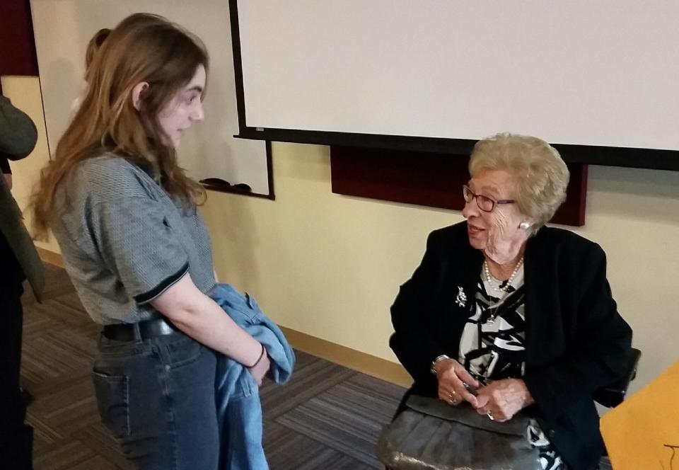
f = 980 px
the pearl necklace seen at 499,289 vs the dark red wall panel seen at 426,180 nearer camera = The pearl necklace
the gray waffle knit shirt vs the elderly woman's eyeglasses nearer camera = The gray waffle knit shirt
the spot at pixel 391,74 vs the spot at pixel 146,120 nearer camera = The spot at pixel 146,120
